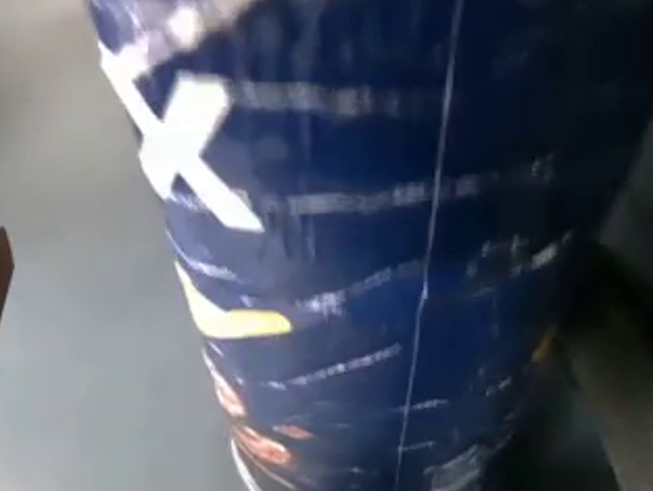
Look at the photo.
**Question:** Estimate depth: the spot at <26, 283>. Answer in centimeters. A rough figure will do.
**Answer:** About 21 centimeters.

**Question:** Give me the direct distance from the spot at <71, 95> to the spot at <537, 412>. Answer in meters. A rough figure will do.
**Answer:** About 0.20 meters.

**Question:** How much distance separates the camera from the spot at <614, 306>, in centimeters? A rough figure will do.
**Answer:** About 11 centimeters.

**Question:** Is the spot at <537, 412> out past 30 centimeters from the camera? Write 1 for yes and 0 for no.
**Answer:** 0

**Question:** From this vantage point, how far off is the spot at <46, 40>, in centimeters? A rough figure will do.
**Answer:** About 29 centimeters.

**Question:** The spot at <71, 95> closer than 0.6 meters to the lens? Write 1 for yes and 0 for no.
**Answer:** 1

